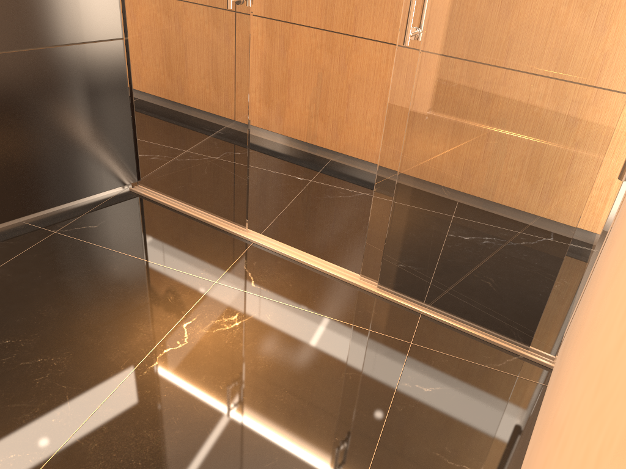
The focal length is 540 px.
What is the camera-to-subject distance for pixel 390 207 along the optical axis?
2.53m

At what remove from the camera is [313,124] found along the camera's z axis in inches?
158

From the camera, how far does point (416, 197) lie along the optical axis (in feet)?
7.88

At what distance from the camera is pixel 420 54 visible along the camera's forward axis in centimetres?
213

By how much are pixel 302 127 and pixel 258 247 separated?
1.40 meters

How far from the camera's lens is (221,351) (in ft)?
7.58

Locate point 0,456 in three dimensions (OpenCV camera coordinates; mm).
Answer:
(-1043, 741, 1808)

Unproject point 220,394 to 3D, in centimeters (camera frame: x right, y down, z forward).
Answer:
(-36, 62, 211)

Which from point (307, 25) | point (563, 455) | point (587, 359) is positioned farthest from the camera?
point (307, 25)

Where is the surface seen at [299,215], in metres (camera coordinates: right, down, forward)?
(-0.08, -0.12, 3.37)

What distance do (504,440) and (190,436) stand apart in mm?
1159

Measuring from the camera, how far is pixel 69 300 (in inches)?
98.8

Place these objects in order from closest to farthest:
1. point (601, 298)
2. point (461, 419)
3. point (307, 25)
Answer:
point (601, 298), point (461, 419), point (307, 25)

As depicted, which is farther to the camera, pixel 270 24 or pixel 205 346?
pixel 270 24

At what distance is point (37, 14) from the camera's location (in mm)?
2623

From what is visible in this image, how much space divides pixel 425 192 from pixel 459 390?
0.84 metres

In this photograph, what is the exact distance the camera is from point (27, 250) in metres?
2.82

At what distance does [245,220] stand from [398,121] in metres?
1.14

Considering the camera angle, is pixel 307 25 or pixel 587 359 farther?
pixel 307 25

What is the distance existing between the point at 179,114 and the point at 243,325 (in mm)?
1284

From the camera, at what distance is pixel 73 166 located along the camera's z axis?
309 cm

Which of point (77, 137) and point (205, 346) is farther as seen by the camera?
point (77, 137)

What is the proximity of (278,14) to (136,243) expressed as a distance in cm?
195
